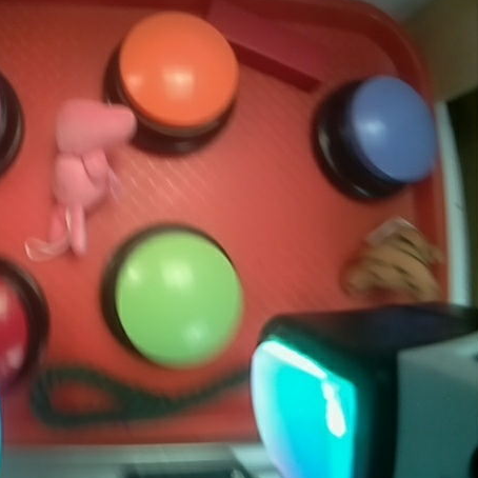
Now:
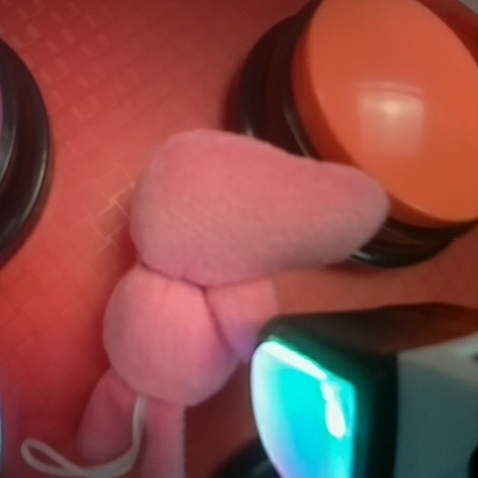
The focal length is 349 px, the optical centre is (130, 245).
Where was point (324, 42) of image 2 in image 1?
[130, 55]
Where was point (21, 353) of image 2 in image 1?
[20, 209]
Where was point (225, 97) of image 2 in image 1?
[105, 80]
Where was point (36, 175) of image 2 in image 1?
[16, 128]
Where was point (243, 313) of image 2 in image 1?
[93, 166]
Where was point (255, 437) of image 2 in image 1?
[128, 236]
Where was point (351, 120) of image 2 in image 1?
[140, 89]
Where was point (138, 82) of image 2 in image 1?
[60, 78]
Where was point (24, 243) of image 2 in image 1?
[15, 161]
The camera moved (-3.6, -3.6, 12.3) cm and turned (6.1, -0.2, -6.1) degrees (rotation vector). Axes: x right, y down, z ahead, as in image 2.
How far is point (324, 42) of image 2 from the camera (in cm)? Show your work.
Match in image 1: (130, 55)
Lens distortion: too large to triangulate
Estimated depth ≈ 8.0 cm
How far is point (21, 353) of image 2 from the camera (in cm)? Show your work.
Match in image 1: (20, 209)
Lens distortion: small
Without the rotation = (20, 209) rotated by (-6.1, 0.2, 6.1) degrees = (25, 235)
Parallax in y = 235 - 353 = -118 px
Pixels from centre = 235 - 245 = -10 px
Depth = (focal length × move down - pixels from centre × move ahead) / parallax = (349 × (-3.6) - (-10) × 12.3) / (-118) = (-1256.4 - (-123)) / (-118) = -1133.4 / (-118) = 9.6 cm
